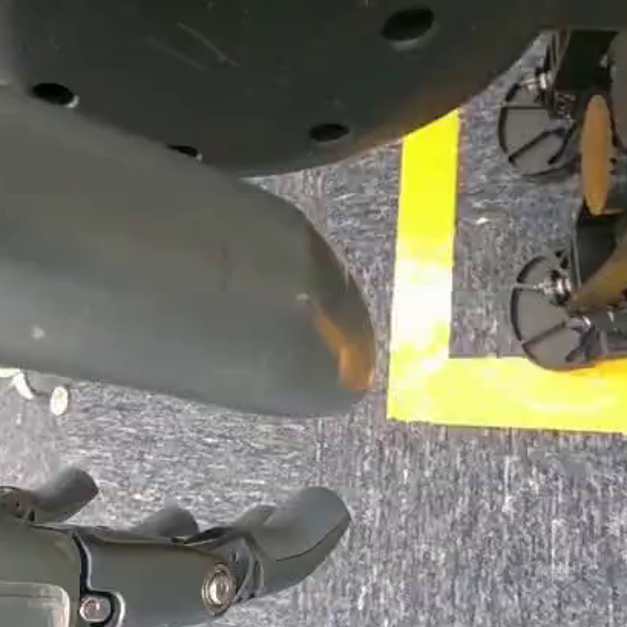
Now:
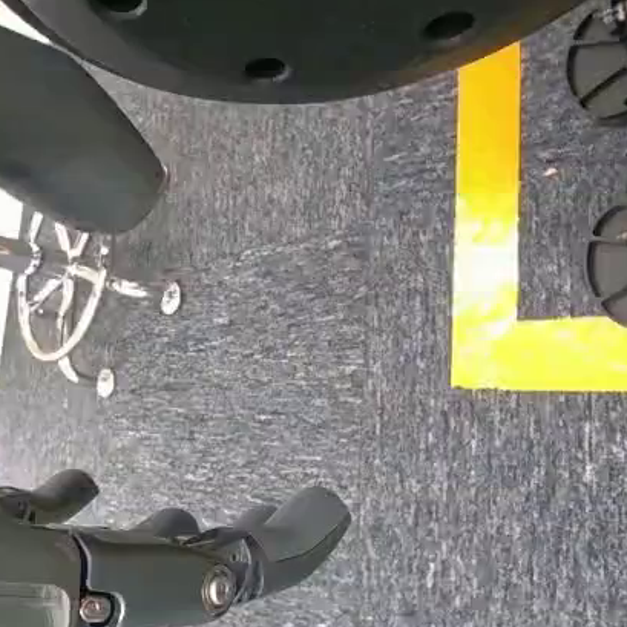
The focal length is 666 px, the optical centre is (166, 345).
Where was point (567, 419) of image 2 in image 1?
[490, 452]
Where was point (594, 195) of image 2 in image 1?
[519, 245]
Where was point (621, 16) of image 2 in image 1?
[543, 85]
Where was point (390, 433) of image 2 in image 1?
[329, 460]
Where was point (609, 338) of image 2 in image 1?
[528, 378]
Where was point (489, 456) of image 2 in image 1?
[419, 485]
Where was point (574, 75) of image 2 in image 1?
[504, 134]
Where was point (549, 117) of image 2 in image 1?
[482, 170]
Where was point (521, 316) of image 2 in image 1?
[453, 354]
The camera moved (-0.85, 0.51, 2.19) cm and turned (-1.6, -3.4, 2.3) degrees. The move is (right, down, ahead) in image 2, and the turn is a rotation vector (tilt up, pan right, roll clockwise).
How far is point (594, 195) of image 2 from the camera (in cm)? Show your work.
Same point in image 1: (519, 245)
Lens distortion: small
Corrected for the turn = (519, 245) rotated by (1.6, 3.4, -2.3) degrees = (568, 207)
Disparity in x = 568 − 594 = -26 px
Pixels from centre = 568 − 166 = 402 px
Depth = (focal length × move right − pixels from centre × move ahead) / disparity = (666 × (-0.85) − 402 × 2.19) / (-26) = (-566.1 − 880.38) / (-26) = -1446.48 / (-26) = 55.6 cm
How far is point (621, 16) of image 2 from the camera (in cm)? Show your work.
Same point in image 1: (543, 85)
Lens distortion: too large to triangulate
Depth by eye ≈ 47.2 cm
